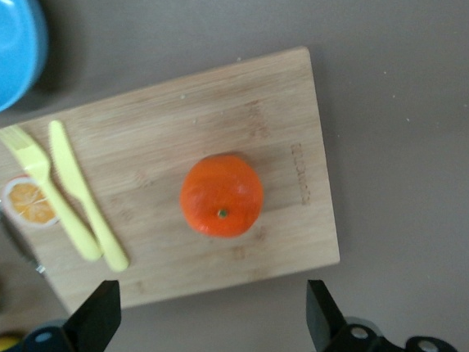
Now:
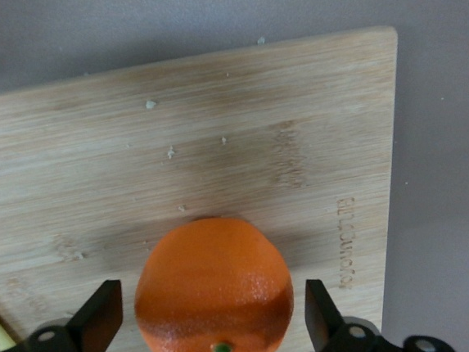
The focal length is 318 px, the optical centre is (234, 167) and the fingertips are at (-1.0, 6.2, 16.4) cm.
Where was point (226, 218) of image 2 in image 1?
[226, 156]
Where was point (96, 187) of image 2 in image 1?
[156, 142]
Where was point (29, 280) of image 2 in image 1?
[122, 199]
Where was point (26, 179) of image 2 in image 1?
[122, 140]
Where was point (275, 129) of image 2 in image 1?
[248, 106]
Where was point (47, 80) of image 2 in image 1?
[132, 88]
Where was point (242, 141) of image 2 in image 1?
[232, 113]
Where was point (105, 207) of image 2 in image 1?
[162, 154]
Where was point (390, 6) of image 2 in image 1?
[305, 35]
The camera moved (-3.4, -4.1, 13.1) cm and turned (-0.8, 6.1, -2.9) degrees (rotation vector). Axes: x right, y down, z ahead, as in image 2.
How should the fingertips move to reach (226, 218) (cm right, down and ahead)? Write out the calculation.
In image 1: (226, 156)
Lens distortion: small
Corrected for the turn = (226, 156) rotated by (0.8, -6.1, 2.9) degrees = (193, 150)
Shift in y = 150 - 218 = -68 px
Pixels from centre = 150 - 167 = -17 px
Depth = (focal length × move down - pixels from centre × move ahead) / shift = (318 × (-4.1) - (-17) × 13.1) / (-68) = (-1303.8 - (-222.7)) / (-68) = -1081.1 / (-68) = 15.9 cm
Right of the camera = (x - centre x) × depth / focal length = (226 - 234) × 15.9 / 318 = -0.4 cm
Down from the camera = (y - centre y) × depth / focal length = (218 - 167) × 15.9 / 318 = 2.5 cm
From the fingertips = (right, down, depth) - fingertips = (-0.4, 2.5, 15.9) - (-1.0, 6.2, 16.4) = (0.6, -3.7, -0.5) cm
Is that point where the fingertips would close? no
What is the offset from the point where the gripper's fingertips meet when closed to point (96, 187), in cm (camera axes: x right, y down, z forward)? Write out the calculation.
In image 1: (156, 142)
Lens distortion: small
Corrected for the turn = (156, 142) rotated by (0.8, -6.1, 2.9) degrees = (120, 132)
Shift in y = 132 - 187 = -55 px
Pixels from centre = 132 - 167 = -35 px
Depth = (focal length × move down - pixels from centre × move ahead) / shift = (318 × (-4.1) - (-35) × 13.1) / (-55) = (-1303.8 - (-458.5)) / (-55) = -845.3 / (-55) = 15.4 cm
Right of the camera = (x - centre x) × depth / focal length = (96 - 234) × 15.4 / 318 = -6.7 cm
Down from the camera = (y - centre y) × depth / focal length = (187 - 167) × 15.4 / 318 = 1.0 cm
From the fingertips = (right, down, depth) - fingertips = (-6.7, 1.0, 15.4) - (-1.0, 6.2, 16.4) = (-5.7, -5.2, -1.0) cm
Is that point where the fingertips would close? no
